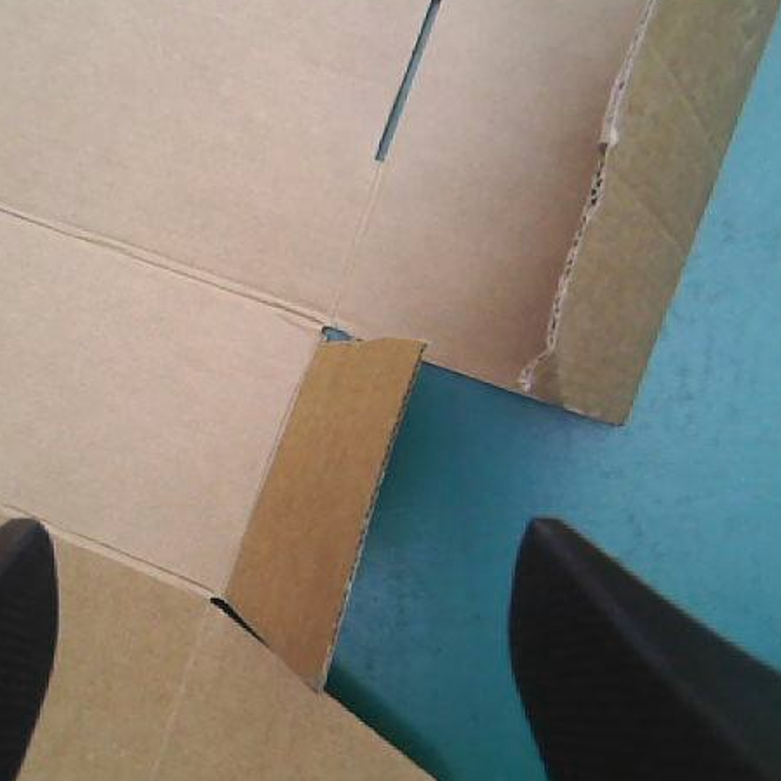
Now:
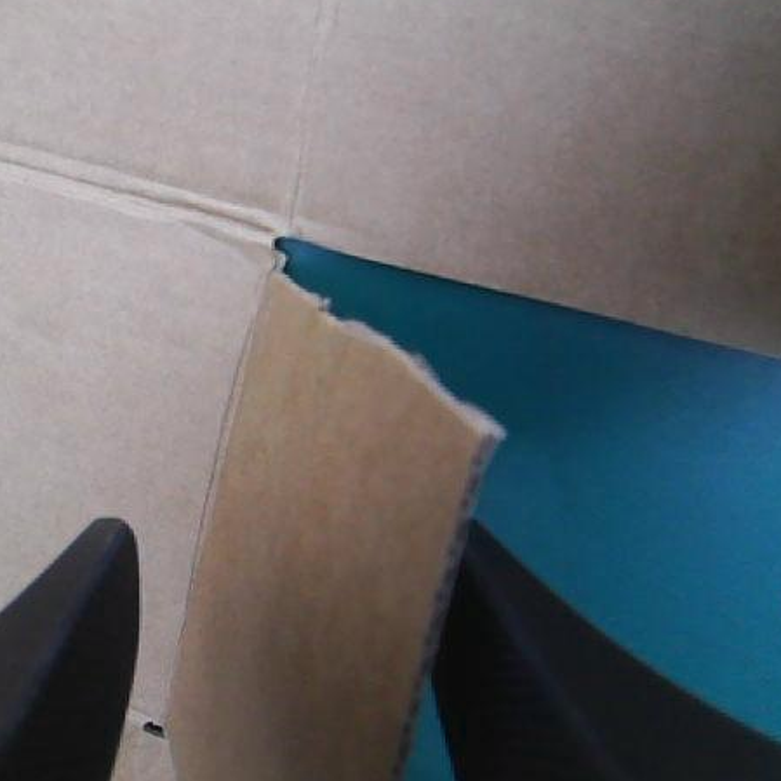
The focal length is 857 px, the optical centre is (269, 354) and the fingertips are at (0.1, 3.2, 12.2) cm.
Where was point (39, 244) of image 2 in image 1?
[195, 318]
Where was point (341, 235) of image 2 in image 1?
[357, 328]
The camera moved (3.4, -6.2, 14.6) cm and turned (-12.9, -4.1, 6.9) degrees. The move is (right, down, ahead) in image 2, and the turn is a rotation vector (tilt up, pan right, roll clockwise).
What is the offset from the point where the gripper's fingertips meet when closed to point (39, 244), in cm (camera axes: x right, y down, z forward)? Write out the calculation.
In image 1: (195, 318)
Lens distortion: small
Corrected for the turn = (195, 318) rotated by (12.9, 4.1, -6.9) degrees = (239, 126)
Disparity in x = 239 - 39 = 200 px
Pixels from centre = 239 - 269 = -30 px
Depth = (focal length × move right - pixels from centre × move ahead) / disparity = (857 × 3.4 - (-30) × 14.6) / 200 = (2913.8 - (-438)) / 200 = 3351.8 / 200 = 16.8 cm
Right of the camera = (x - centre x) × depth / focal length = (39 - 269) × 16.8 / 857 = -4.5 cm
Down from the camera = (y - centre y) × depth / focal length = (244 - 354) × 16.8 / 857 = -2.2 cm
Offset = (right, down, depth) - fingertips = (-4.5, -2.2, 16.8) - (0.1, 3.2, 12.2) = (-4.6, -5.4, 4.6) cm
Between the fingers? no
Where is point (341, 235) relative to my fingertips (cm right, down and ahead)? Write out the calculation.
In image 1: (357, 328)
Lens distortion: small
Corrected for the turn = (357, 328) rotated by (12.9, 4.1, -6.9) degrees = (408, 114)
Disparity in y = 114 - 235 = -121 px
Pixels from centre = 114 - 354 = -240 px
Depth = (focal length × move down - pixels from centre × move ahead) / disparity = (857 × (-6.2) - (-240) × 14.6) / (-121) = (-5313.4 - (-3504)) / (-121) = -1809.4 / (-121) = 15.0 cm
Right of the camera = (x - centre x) × depth / focal length = (341 - 269) × 15.0 / 857 = 1.3 cm
Down from the camera = (y - centre y) × depth / focal length = (235 - 354) × 15.0 / 857 = -2.1 cm
Offset = (right, down, depth) - fingertips = (1.3, -2.1, 15.0) - (0.1, 3.2, 12.2) = (1.2, -5.3, 2.8) cm
Between the fingers? no
